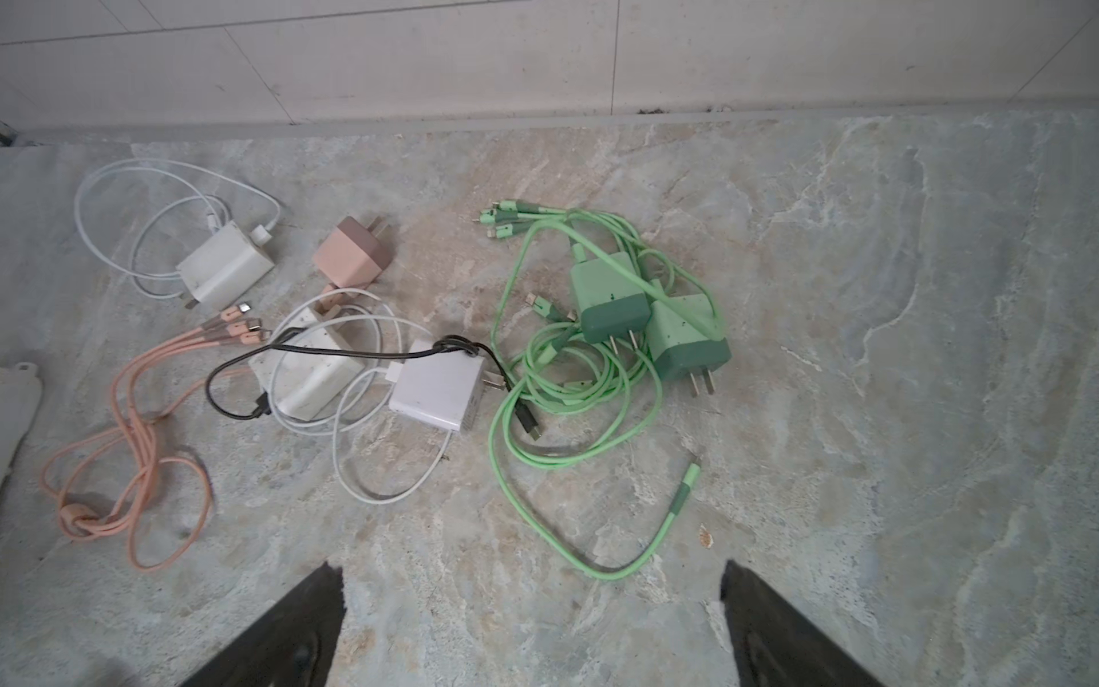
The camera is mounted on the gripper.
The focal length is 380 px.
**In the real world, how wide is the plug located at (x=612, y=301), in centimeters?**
4.3 centimeters.

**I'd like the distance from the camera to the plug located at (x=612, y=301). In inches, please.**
9.5 inches.

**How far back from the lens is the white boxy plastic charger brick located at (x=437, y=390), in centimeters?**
25.2 centimeters.

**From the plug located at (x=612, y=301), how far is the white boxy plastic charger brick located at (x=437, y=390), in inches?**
4.9 inches.

